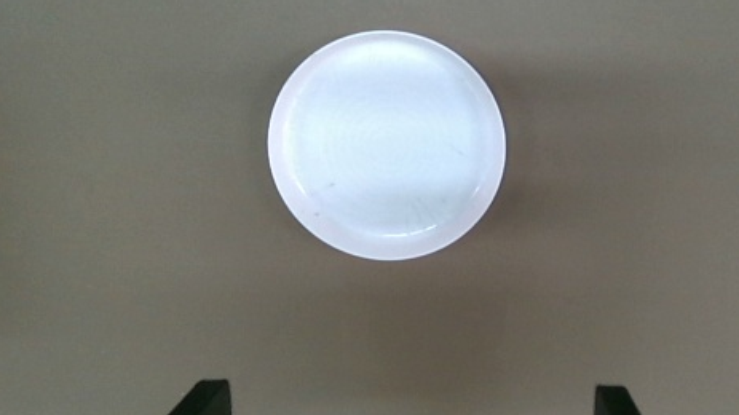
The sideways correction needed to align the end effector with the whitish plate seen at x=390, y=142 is 0.041 metres to the left.
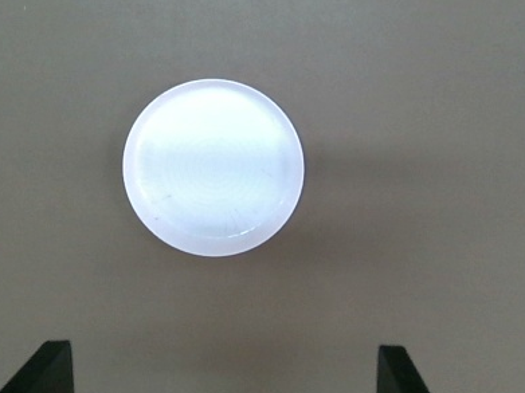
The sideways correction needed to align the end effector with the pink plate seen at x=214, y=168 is 0.038 metres to the left.
